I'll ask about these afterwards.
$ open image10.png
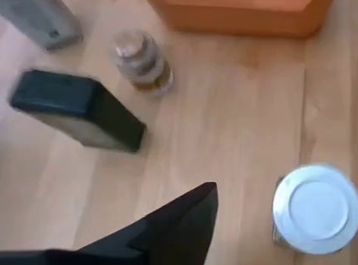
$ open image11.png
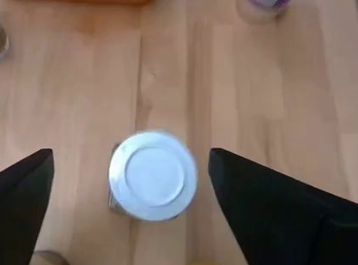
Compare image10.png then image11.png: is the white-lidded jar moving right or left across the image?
Left.
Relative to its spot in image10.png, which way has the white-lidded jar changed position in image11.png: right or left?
Left.
